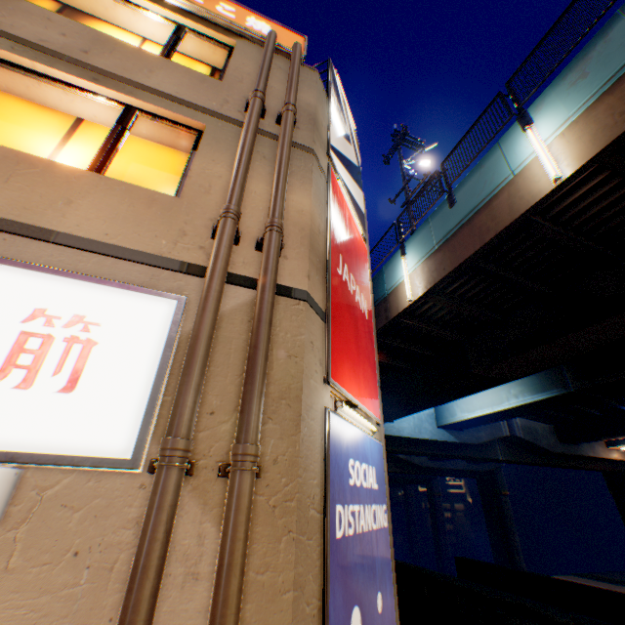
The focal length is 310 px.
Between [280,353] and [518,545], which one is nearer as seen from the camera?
[280,353]

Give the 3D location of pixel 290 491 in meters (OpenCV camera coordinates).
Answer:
(-0.20, 1.61, 2.80)

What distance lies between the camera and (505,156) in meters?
7.93

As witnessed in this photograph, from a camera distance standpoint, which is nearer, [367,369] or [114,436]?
[114,436]

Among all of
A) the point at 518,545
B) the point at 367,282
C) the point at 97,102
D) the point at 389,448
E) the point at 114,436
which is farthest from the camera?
the point at 518,545

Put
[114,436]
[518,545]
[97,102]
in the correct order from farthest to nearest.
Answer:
1. [518,545]
2. [97,102]
3. [114,436]

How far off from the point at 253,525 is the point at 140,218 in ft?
11.0

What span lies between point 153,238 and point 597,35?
935 cm

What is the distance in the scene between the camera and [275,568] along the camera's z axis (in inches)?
98.5

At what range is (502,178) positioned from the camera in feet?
25.8

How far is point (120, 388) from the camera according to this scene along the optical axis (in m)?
2.50

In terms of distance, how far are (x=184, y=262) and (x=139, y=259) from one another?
0.44 metres

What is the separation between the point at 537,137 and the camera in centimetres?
712

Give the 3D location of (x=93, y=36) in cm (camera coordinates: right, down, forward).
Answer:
(-335, -422, 478)

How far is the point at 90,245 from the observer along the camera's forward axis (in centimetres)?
321

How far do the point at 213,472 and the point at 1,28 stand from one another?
249 inches

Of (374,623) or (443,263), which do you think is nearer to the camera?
(374,623)

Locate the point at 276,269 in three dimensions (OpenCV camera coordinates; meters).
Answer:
(-0.40, -0.49, 3.50)

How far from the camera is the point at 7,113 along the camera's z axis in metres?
4.27

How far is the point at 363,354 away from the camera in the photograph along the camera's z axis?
5734 mm

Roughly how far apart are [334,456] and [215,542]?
1535 mm

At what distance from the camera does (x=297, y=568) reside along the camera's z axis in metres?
2.59

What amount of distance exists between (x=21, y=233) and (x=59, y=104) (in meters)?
2.87
